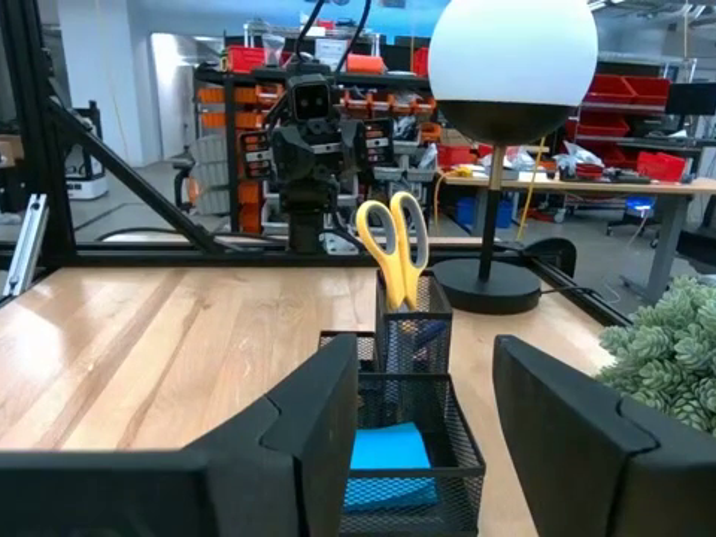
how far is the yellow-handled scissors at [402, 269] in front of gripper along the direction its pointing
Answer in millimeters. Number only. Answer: 274
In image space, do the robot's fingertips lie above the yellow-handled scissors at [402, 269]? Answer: no
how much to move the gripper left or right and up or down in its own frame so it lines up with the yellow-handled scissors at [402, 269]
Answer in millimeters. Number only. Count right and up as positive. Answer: [10, -80]
